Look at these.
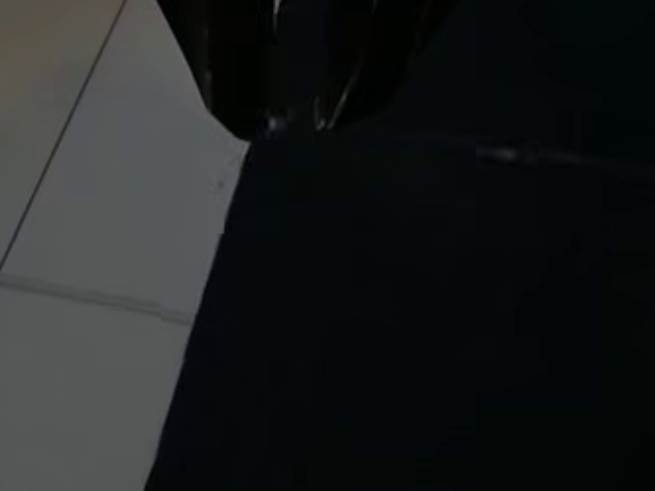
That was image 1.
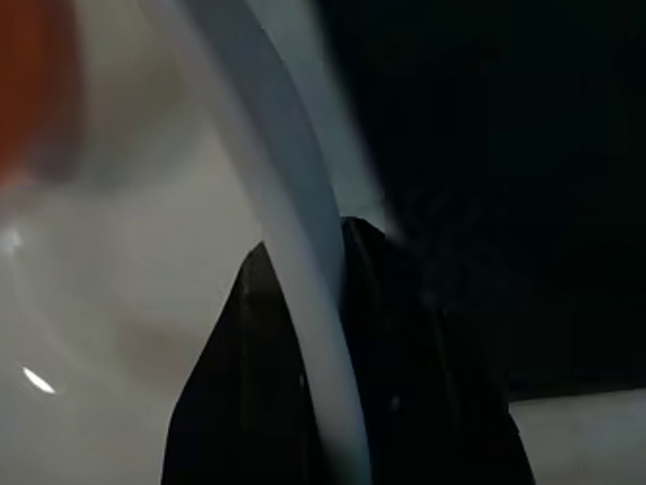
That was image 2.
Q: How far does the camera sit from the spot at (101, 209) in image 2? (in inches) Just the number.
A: 5.6
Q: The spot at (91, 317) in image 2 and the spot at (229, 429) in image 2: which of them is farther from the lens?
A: spot at (91, 317) in image 2
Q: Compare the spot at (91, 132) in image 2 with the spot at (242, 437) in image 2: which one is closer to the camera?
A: spot at (242, 437) in image 2
